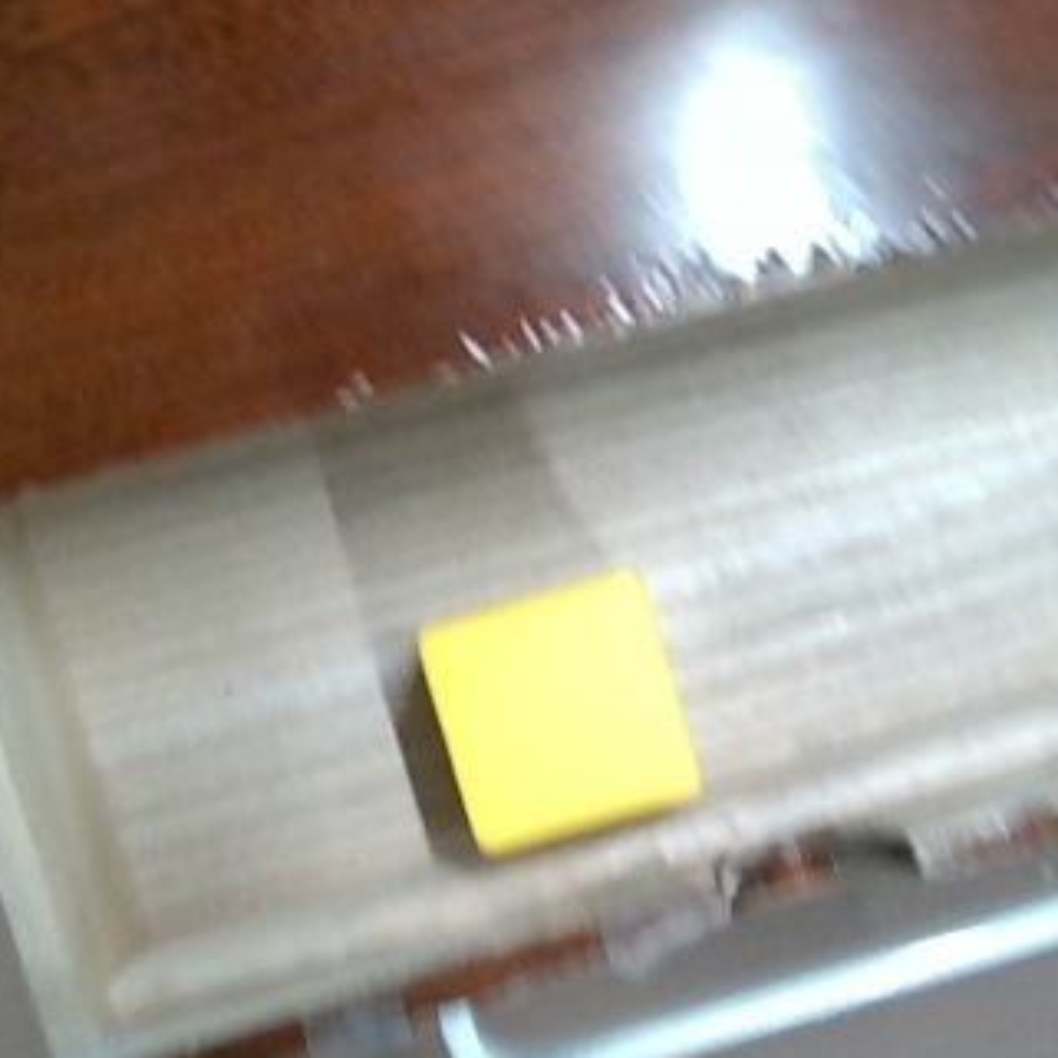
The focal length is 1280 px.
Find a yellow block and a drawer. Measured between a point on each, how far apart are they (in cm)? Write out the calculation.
Yellow block: pixel (552, 683), depth ≈ 26.7 cm
Drawer: pixel (1033, 529), depth ≈ 32.1 cm
Offset in the image plane ≈ 12.6 cm
Depth offset = 32.1 - 26.7 = 5.4 cm
Straight-line distance = sqrt(offset in the image plane^2 + depth offset^2) = sqrt(12.6^2 + 5.4^2) = 13.7 cm
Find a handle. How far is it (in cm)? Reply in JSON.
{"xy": [1003, 914], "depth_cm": 29.8}
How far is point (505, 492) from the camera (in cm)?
31.2
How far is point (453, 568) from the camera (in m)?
0.313
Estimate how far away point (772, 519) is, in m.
0.316
